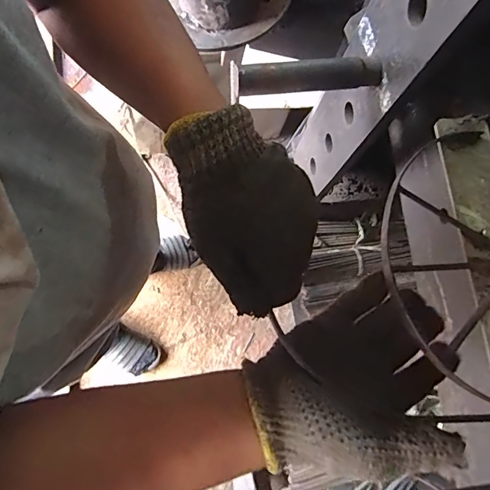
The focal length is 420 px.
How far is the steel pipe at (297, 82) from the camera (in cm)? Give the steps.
Edges: (230, 83), (383, 75)
Actual size ≈ 16.7 cm
Size in the image = √((383 - 230)² + (83 - 75)²) = 153 px
Depth = focal length · actual size / size in the image = 420 · 16.7 / 153 = 45.8 cm
